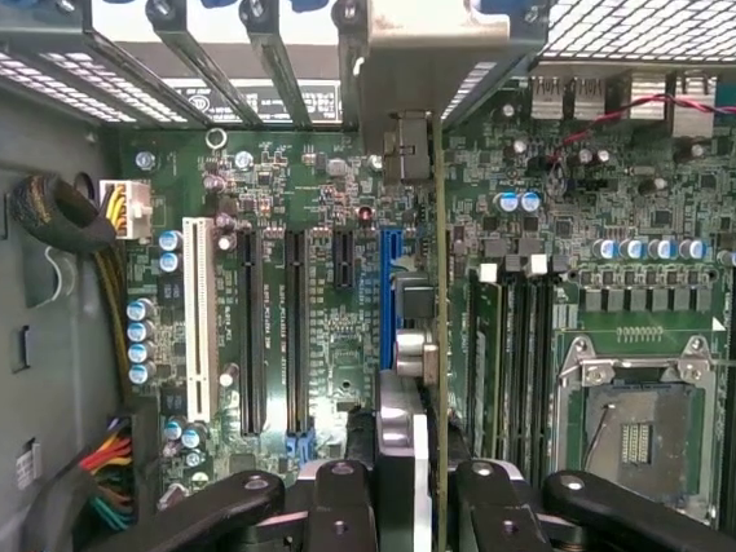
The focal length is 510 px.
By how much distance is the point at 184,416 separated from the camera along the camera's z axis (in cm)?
22.5

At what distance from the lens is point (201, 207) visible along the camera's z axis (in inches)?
8.65

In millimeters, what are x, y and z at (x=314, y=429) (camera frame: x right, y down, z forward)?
(-24, 69, 229)

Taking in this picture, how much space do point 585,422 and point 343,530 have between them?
0.184 metres

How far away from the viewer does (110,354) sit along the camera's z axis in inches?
8.58

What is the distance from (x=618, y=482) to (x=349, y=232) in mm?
172

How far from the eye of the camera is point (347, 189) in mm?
222

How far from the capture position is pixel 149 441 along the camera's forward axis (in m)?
0.214

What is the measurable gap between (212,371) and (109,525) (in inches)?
2.73

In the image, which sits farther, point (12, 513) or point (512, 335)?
point (512, 335)

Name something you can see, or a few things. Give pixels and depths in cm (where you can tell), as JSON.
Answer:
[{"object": "gpu", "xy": [439, 343]}, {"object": "motherboard", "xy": [348, 290], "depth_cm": 22.5}]

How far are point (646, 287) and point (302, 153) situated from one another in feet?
0.545

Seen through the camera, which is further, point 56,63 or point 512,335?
point 512,335

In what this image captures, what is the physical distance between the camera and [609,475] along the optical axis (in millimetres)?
236

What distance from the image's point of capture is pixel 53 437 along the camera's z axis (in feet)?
0.597

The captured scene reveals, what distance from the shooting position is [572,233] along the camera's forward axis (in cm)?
22.7

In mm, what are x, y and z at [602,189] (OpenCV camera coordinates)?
(105, -39, 225)
